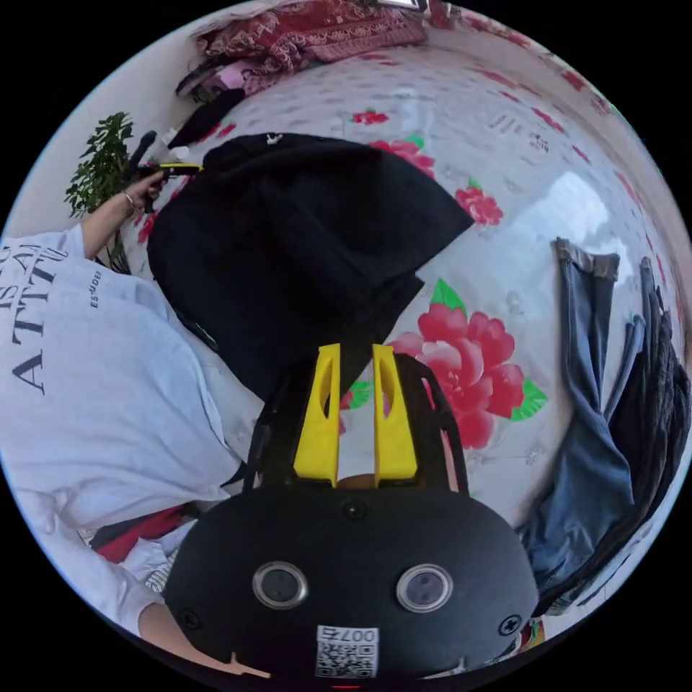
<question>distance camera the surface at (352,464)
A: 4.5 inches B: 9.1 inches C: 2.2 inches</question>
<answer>B</answer>
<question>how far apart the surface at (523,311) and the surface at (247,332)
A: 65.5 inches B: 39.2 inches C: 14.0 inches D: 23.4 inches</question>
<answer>C</answer>
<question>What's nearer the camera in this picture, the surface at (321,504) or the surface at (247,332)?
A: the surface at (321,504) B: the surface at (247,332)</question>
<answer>A</answer>
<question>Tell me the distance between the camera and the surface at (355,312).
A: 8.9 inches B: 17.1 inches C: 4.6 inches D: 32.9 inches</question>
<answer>A</answer>
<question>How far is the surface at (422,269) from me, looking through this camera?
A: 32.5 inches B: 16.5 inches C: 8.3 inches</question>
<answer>C</answer>
